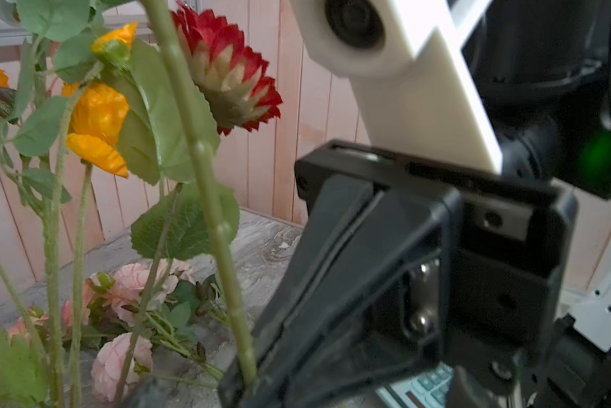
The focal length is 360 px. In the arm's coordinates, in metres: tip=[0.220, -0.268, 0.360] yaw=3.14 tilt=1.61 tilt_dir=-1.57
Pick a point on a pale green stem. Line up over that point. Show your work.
Pale green stem: pixel (163, 237)
Spot straight below the gripper: (303, 406)
Error right in the image ≈ -0.087 m
Error up in the image ≈ 0.132 m
Image right, in the arm's axes = (cos(yaw), sin(yaw)) = (cos(3.14), sin(3.14)) = (-1.000, 0.002)
Image up, in the arm's axes = (-sin(yaw), cos(yaw)) = (-0.002, -1.000)
Move = error right × image right + error up × image up = -0.087 × (-1.000, 0.002) + 0.132 × (-0.002, -1.000) = (0.087, -0.132) m
Goal = tip + move = (0.220, -0.268) + (0.087, -0.132) = (0.307, -0.400) m
Distance to move = √(0.087² + (-0.132)²) = 0.158 m
Lined up before moving (within 0.02 m)? 0.158 ≥ 0.02, so no
